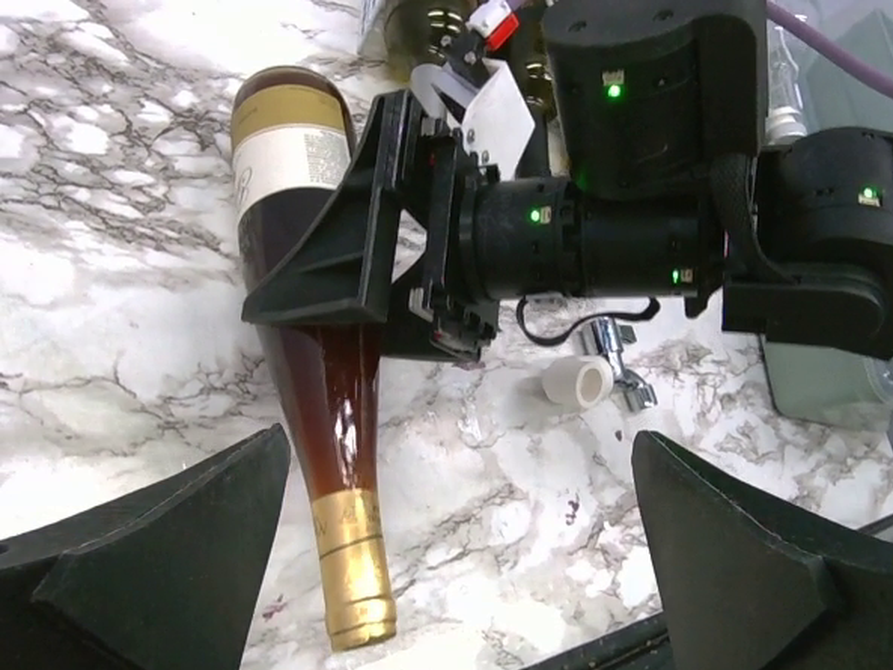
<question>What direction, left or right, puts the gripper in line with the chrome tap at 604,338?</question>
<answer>Relative to the gripper, the chrome tap at 604,338 is on the right.</answer>
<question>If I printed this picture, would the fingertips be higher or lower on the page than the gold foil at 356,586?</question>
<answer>The fingertips are higher in the picture.</answer>
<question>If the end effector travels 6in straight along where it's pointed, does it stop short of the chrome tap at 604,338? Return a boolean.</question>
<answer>true</answer>
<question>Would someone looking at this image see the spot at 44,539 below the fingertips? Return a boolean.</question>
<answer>True.</answer>
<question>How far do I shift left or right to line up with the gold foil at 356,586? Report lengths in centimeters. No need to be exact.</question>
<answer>With respect to the gripper tips, the lateral displacement of the gold foil at 356,586 is 5cm left.</answer>
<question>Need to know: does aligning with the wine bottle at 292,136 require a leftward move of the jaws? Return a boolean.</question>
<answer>true</answer>
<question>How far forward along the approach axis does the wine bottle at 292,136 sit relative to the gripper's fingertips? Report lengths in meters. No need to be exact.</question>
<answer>In the pointing direction, the distance still to close between the jaws and the wine bottle at 292,136 is 0.22m.</answer>
